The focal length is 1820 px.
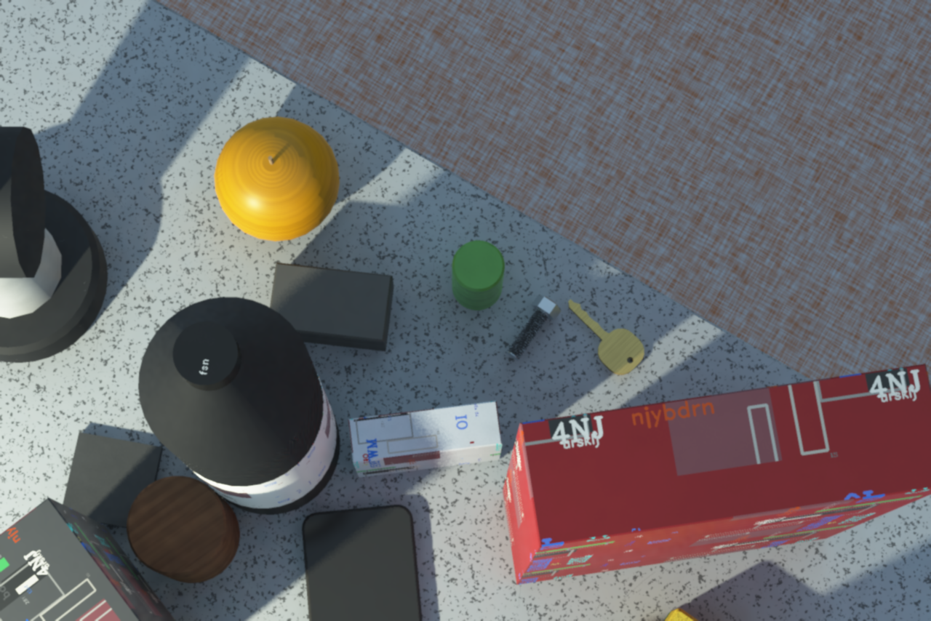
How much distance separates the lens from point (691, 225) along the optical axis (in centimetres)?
198.6

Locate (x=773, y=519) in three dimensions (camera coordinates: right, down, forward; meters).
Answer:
(0.152, 0.103, 0.895)

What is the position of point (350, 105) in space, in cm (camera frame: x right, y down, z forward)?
(-12.7, -22.6, 201.2)

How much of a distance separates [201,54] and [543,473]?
473 millimetres

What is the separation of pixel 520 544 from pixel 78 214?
1.170 feet

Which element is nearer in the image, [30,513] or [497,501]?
[30,513]

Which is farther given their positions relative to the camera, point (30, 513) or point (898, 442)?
point (30, 513)

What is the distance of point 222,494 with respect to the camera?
1059mm

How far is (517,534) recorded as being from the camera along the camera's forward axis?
3.372 ft

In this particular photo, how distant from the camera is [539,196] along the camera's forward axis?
199.2 cm

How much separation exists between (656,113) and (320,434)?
3.583ft

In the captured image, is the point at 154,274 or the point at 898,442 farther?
the point at 154,274

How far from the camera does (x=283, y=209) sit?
1110mm

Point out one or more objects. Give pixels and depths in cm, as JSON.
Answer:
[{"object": "box", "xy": [716, 473], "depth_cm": 85.1}, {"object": "key", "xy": [613, 344], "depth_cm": 115.5}]

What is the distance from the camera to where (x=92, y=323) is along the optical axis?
1.153 meters

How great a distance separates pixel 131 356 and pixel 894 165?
1106 millimetres

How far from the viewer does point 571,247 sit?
3.843 feet

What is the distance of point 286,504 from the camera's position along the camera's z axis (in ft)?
3.600
